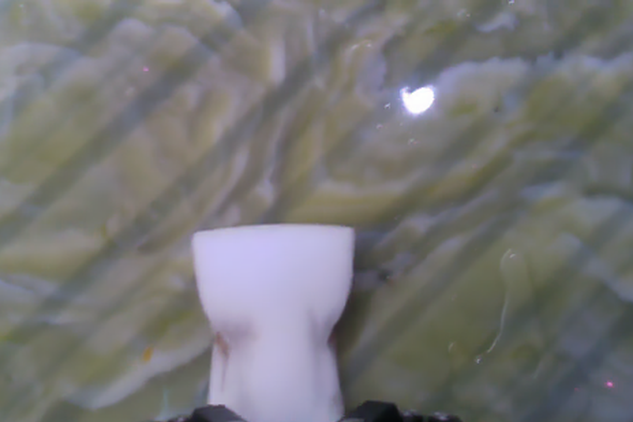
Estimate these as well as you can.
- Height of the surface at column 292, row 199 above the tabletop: 0.0 cm.
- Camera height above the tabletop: 29.2 cm.
